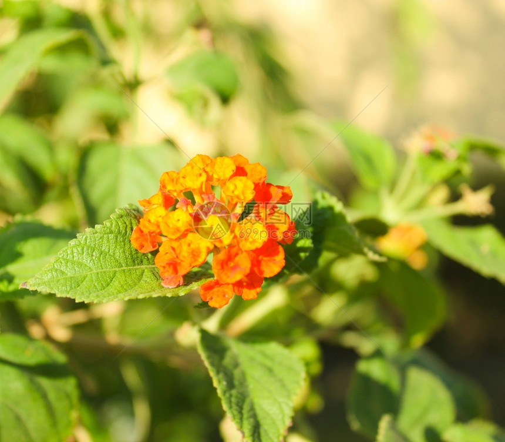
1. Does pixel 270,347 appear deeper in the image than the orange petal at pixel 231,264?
Yes
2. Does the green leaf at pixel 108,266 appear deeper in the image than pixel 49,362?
No
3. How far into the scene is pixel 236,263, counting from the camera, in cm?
15.8cm
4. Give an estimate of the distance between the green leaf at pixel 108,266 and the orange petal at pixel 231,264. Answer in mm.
28mm
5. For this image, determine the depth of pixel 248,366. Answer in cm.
18.7cm
